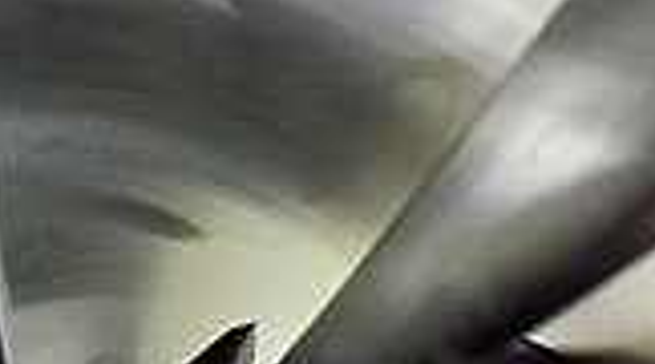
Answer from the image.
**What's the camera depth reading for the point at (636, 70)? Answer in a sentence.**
The image puts the point at (636, 70) at a depth of 0.068 meters.

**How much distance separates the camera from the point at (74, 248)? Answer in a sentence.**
The distance from the camera to the point at (74, 248) is 0.138 meters.

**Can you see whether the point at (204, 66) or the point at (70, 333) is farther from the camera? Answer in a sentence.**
Comparing how far the point at (204, 66) and the point at (70, 333) are from the camera, the farther is the point at (70, 333).

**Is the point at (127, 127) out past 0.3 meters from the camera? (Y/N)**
N.

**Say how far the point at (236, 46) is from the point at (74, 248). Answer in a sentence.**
The direct distance between the point at (236, 46) and the point at (74, 248) works out to 0.103 meters.

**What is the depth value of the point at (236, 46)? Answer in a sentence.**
The z-distance from the camera to the point at (236, 46) is 0.096 meters.

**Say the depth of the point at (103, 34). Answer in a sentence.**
Measured from the camera, the point at (103, 34) is 0.087 meters away.

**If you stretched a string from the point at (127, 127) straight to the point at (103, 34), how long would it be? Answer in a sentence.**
The straight-line distance between the point at (127, 127) and the point at (103, 34) is 0.029 meters.

